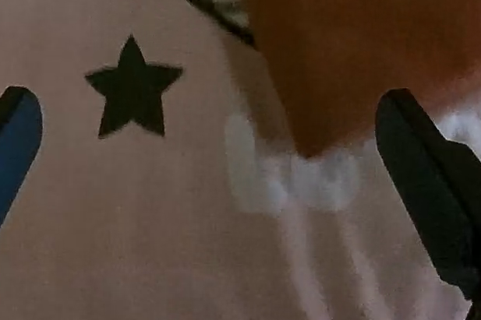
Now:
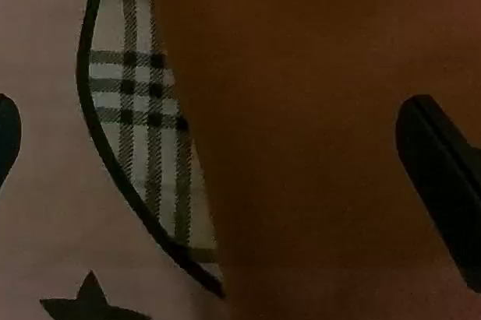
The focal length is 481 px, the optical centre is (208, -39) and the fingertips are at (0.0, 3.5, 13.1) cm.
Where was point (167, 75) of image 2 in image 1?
out of view
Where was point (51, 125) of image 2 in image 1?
out of view
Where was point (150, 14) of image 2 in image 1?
out of view
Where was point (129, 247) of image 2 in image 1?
[163, 19]
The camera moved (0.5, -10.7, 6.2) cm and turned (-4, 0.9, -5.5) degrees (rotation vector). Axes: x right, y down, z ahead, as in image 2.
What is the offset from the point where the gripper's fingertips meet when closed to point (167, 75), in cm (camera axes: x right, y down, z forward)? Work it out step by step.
Match in image 1: out of view, so can't triangulate
Estimated depth ≈ 19.5 cm
Right of the camera = (x − centre x) × depth ÷ focal length = (167 − 208) × 19.5 ÷ 481 = -1.7 cm
Down from the camera = (y − centre y) × depth ÷ focal length = (75 − (-39)) × 19.5 ÷ 481 = 4.6 cm
Offset = (right, down, depth) − fingertips = (-1.7, 4.6, 19.5) − (0.0, 3.5, 13.1) = (-1.7, 1.1, 6.4) cm
Is that point where the fingertips would close? no
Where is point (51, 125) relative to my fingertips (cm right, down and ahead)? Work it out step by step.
Match in image 1: out of view, so can't triangulate
Estimated depth ≈ 18.8 cm
Right of the camera ≈ -6.6 cm
Down from the camera ≈ 7.0 cm
Offset = (right, down, depth) − fingertips = (-6.6, 7.0, 18.8) − (0.0, 3.5, 13.1) = (-6.6, 3.5, 5.7) cm
Is that point where the fingertips would close? no
